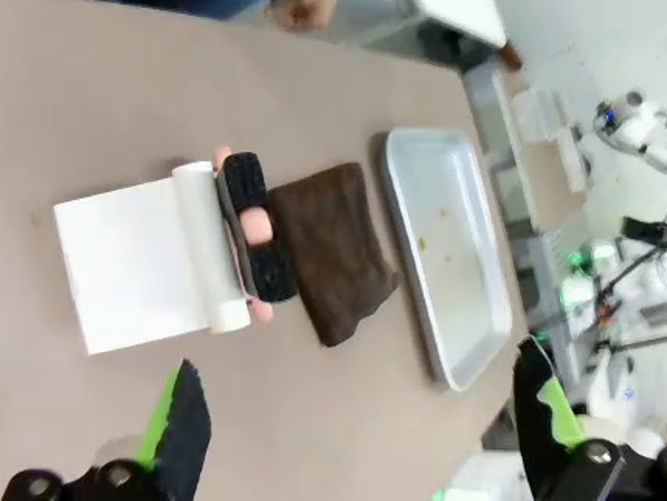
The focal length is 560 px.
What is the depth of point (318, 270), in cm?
54.8
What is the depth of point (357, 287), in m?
0.589
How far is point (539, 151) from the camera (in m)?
2.090
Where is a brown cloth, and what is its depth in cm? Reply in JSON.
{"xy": [320, 213], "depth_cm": 57.5}
